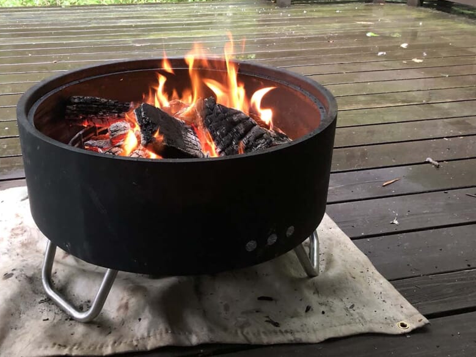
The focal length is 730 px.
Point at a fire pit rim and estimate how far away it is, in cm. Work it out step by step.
Position in the image: (33, 91)
Edges: (15, 108), (336, 106)
Apparent span = √((336 − 15)² + (108 − 106)²) = 321 px
Real span ≈ 61.7 cm
Distance = focal length × real span / apparent span = 730 × 61.7 / 321 = 140.3 cm
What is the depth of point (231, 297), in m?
1.489
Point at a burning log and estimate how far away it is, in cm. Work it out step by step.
Position in the image: (237, 129)
Edges: (201, 114), (290, 140)
Apparent span = √((290 − 201)² + (140 − 114)²) = 93 px
Real span ≈ 19.0 cm
Distance = focal length × real span / apparent span = 730 × 19.0 / 93 = 149.1 cm
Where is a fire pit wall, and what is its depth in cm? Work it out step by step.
Position in the image: (178, 189)
Edges: (27, 176), (327, 181)
Apparent span = √((327 − 27)² + (181 − 176)²) = 300 px
Real span ≈ 52.5 cm
Distance = focal length × real span / apparent span = 730 × 52.5 / 300 = 127.8 cm
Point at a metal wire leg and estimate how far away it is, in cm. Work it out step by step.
Position in the image: (63, 301)
Edges: (41, 268), (102, 307)
Apparent span = √((102 − 41)² + (307 − 268)²) = 72 px
Real span ≈ 14.3 cm
Distance = focal length × real span / apparent span = 730 × 14.3 / 72 = 145.0 cm
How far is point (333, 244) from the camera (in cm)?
164.5
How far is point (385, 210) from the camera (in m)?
1.797
